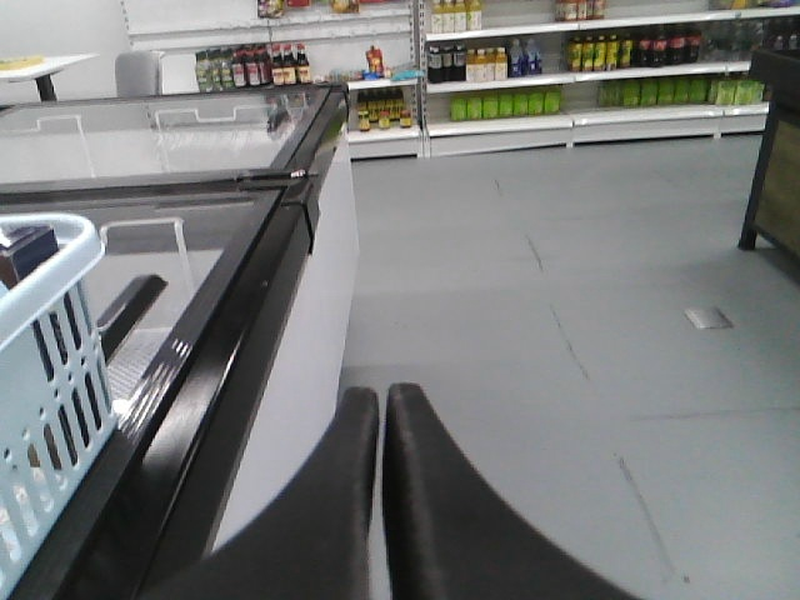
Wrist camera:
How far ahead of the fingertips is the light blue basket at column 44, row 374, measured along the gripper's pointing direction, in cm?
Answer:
Around 20 cm.
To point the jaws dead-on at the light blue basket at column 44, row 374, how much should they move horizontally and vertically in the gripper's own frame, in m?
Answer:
Left: 0.18 m, then down: 0.11 m.
